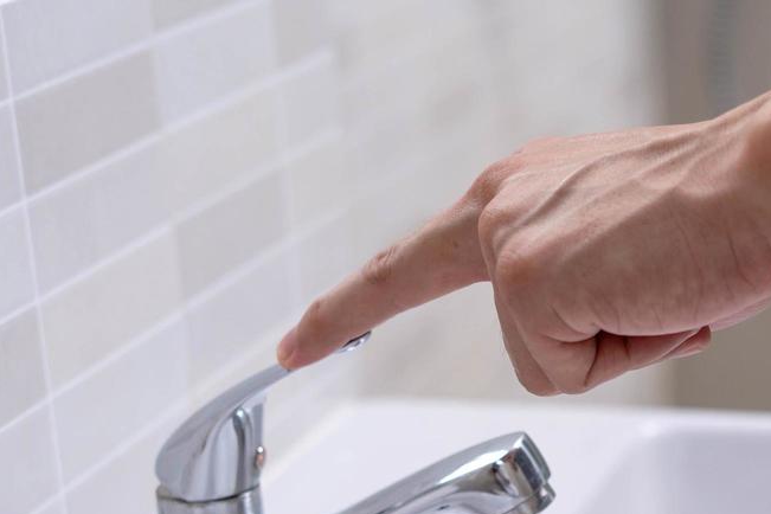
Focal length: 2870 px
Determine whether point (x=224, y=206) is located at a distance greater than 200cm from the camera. no
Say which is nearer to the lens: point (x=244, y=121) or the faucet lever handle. the faucet lever handle
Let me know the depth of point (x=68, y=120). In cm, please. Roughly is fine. 98cm
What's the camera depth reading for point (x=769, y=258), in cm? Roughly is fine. 90cm
